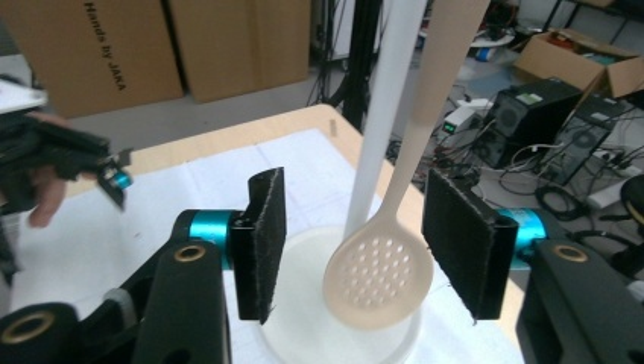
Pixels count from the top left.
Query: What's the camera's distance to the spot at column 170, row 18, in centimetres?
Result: Around 166.5 centimetres.
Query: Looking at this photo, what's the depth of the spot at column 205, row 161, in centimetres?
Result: Maybe 59.1 centimetres.
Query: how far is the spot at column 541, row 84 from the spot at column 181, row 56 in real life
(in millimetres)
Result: My estimate is 1778 millimetres.
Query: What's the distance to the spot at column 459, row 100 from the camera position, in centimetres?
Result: Roughly 201.9 centimetres.
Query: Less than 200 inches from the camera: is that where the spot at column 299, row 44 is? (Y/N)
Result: Y
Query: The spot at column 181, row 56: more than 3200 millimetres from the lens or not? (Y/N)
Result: N
